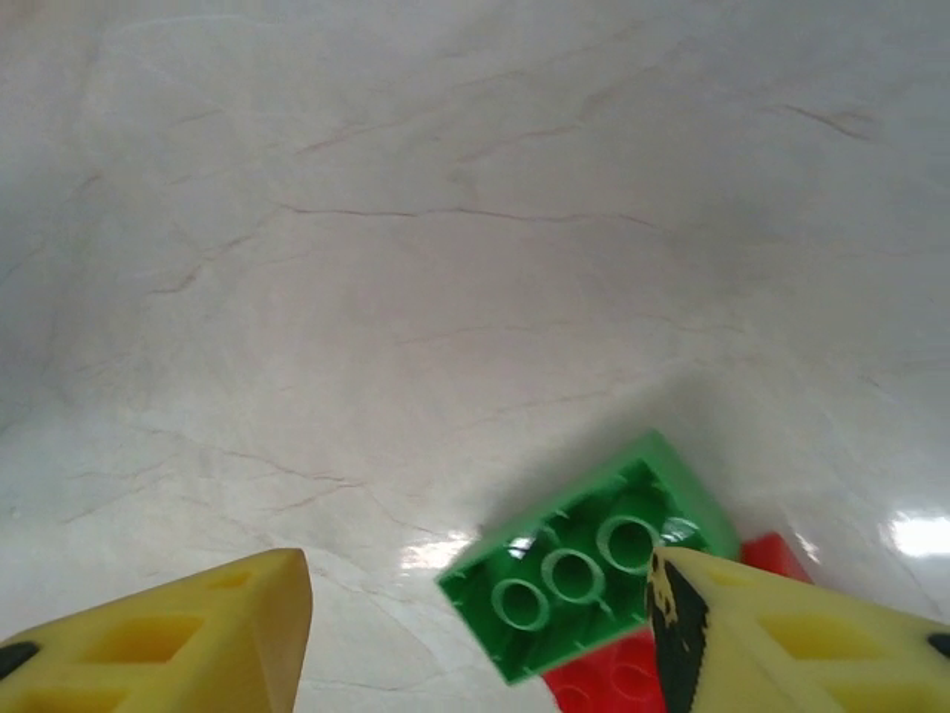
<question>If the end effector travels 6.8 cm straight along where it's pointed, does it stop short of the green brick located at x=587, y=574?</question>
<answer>Nope</answer>
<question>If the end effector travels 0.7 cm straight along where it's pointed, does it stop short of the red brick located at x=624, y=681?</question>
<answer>Yep</answer>
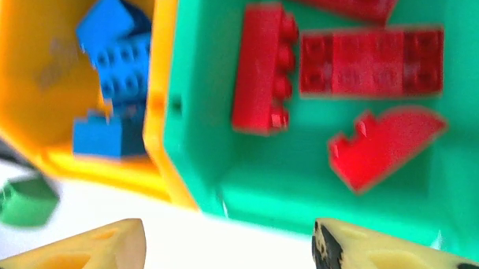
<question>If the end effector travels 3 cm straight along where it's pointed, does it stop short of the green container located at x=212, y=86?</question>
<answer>Yep</answer>
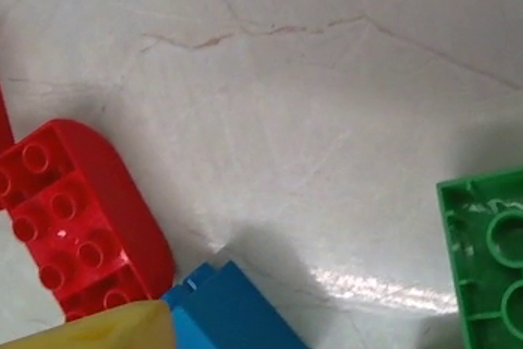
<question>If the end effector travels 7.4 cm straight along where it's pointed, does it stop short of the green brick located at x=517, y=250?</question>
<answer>Nope</answer>
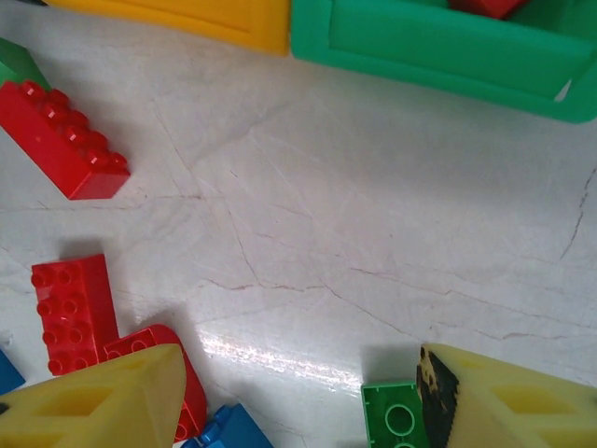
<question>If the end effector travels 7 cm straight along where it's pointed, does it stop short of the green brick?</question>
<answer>Nope</answer>
